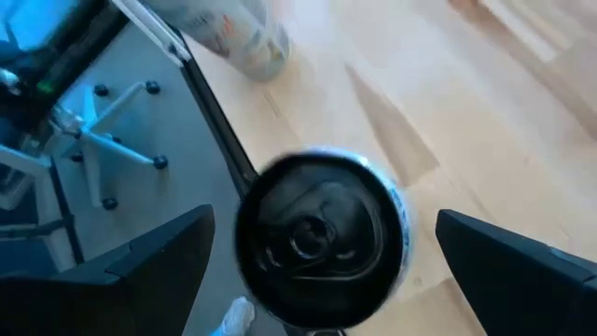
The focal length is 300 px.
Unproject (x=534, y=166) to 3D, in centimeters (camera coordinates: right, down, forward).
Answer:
(15.5, -0.2, 20.1)

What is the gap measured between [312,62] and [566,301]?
0.821ft

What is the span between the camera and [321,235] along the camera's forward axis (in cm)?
8.9

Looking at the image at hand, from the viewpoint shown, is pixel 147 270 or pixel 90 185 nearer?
pixel 147 270

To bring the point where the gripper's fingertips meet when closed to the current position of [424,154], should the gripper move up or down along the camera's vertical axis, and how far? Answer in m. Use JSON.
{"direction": "up", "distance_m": 0.030}

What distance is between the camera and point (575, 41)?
200mm

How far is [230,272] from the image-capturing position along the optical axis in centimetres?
122.7

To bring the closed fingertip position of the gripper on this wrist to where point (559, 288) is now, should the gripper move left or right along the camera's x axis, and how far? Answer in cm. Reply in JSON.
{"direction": "right", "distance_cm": 4.3}

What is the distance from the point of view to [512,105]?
0.21m

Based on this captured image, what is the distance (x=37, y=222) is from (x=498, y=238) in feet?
7.36

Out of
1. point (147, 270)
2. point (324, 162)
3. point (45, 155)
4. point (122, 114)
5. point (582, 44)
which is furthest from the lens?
point (122, 114)

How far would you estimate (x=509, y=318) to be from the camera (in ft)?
0.25

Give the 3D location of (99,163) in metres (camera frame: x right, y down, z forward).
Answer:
(-1.091, -0.028, 1.598)

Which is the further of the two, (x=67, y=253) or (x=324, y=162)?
(x=67, y=253)

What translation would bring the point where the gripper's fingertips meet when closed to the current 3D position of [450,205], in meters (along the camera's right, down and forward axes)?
(0.095, 0.008, 0.109)

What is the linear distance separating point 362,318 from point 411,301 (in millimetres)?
163

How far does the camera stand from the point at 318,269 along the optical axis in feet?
0.29

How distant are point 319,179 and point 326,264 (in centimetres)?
2.5

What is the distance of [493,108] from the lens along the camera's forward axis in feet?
0.70

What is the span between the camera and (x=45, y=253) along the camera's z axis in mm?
1639

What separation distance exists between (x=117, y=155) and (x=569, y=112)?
5.855 ft

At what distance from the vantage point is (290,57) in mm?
283

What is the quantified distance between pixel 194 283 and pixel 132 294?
29 mm

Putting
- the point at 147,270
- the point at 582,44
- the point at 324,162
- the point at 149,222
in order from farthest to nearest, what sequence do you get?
the point at 149,222 > the point at 582,44 > the point at 324,162 > the point at 147,270

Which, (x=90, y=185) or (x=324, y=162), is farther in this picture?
(x=90, y=185)

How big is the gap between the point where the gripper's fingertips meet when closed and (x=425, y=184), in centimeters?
14.3

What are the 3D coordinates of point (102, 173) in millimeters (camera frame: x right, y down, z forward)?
(-1077, 21, 1600)
